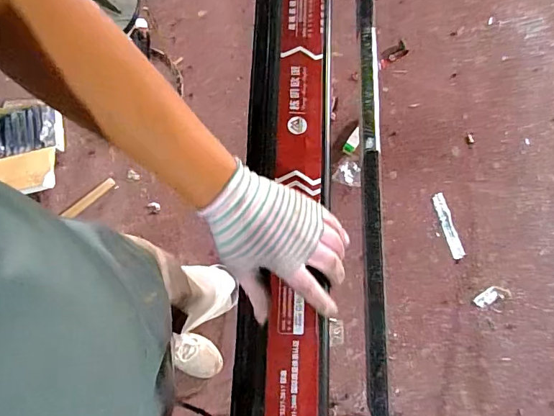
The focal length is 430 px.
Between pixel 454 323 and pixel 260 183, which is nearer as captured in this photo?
pixel 260 183

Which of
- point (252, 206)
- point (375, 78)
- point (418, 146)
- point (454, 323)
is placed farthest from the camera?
point (418, 146)

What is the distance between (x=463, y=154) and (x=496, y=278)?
0.455 m

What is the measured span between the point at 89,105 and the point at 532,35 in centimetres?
193.2

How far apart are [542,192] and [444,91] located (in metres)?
0.519

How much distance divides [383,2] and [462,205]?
2.859 feet

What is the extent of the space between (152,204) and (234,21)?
80.1 centimetres

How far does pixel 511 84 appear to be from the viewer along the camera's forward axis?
5.481ft

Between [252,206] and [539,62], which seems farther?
[539,62]

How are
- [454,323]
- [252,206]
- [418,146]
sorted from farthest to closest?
[418,146] → [454,323] → [252,206]

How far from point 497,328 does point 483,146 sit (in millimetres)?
650

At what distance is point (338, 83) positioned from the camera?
1616 mm

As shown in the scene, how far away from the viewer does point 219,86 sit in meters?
1.618

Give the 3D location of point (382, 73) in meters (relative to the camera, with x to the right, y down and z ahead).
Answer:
(0.412, -0.527, 1.672)

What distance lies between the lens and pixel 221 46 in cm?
167.3

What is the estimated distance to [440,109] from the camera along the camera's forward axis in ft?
5.366

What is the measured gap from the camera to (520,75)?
1.681 metres

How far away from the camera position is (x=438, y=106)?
5.378ft

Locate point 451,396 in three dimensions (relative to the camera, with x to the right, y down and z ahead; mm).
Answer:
(557, 603, 1366)

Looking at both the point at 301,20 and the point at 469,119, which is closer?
the point at 301,20

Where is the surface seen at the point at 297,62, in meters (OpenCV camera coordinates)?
(0.025, -0.176, 0.520)

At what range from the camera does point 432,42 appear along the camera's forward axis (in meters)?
1.722

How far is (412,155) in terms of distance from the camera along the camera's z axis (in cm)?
155.9
